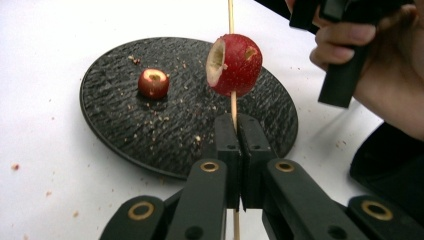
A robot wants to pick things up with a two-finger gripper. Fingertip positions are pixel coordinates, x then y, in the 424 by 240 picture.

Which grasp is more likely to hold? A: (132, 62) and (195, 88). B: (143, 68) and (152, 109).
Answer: B

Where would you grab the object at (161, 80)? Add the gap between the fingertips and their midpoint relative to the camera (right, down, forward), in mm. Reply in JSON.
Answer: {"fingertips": [[126, 82], [178, 91]], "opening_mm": 50, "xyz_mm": [-58, -32, 214]}

